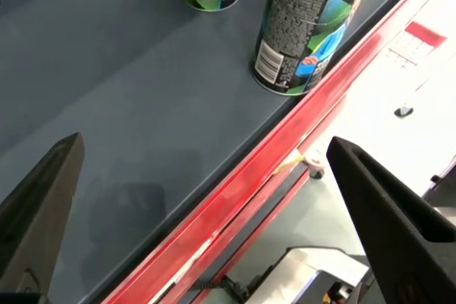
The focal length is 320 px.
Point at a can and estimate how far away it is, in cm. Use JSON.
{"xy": [312, 7], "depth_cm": 21.3}
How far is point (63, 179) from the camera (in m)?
0.103
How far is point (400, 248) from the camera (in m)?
0.088
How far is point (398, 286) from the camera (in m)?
0.088
